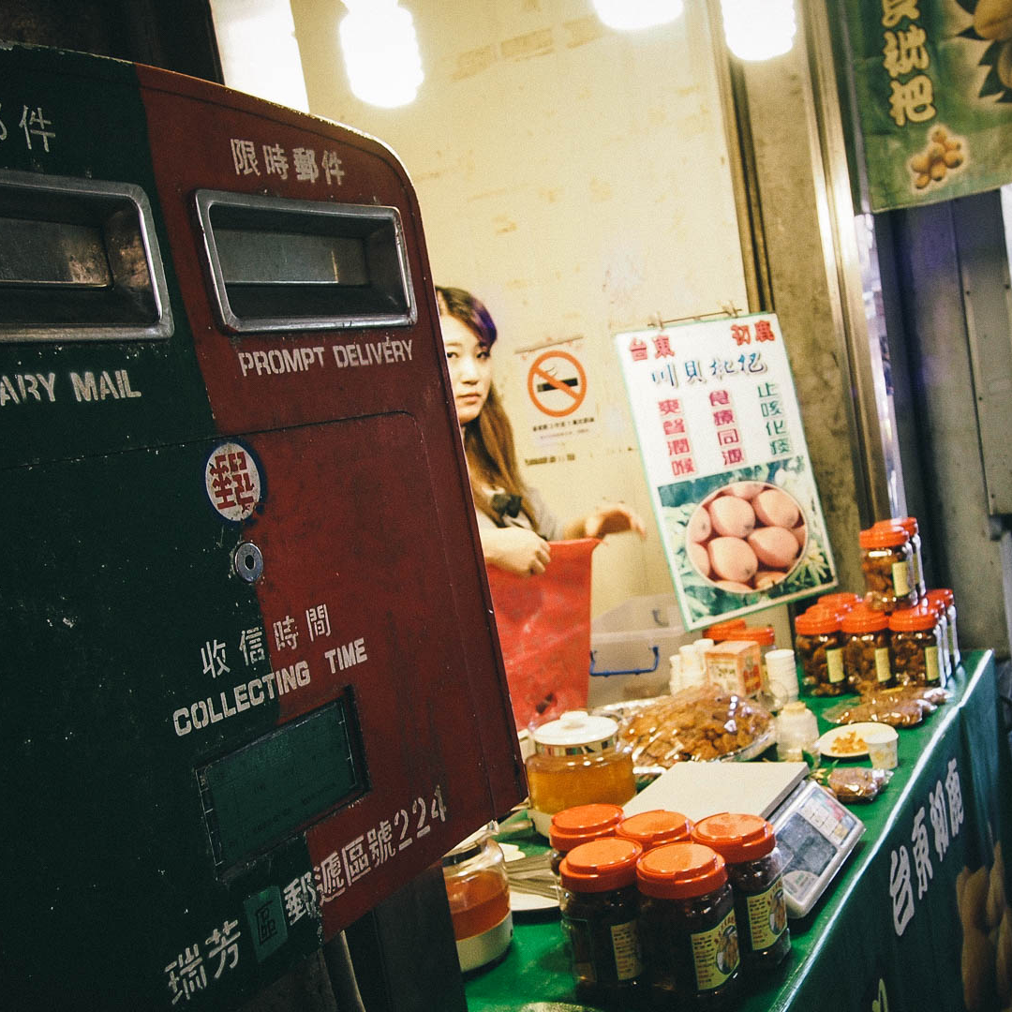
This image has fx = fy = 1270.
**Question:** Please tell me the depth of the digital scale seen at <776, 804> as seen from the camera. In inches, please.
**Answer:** 60.4 in.

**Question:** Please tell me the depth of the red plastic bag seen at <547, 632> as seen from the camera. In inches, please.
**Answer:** 89.4 in.

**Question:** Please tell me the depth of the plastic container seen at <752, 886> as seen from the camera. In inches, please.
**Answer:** 52.1 in.

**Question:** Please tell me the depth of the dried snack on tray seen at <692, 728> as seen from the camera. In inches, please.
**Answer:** 74.6 in.

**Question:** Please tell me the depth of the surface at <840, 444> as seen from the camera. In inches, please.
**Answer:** 107.1 in.

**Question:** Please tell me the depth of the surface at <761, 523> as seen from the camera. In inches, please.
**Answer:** 97.2 in.

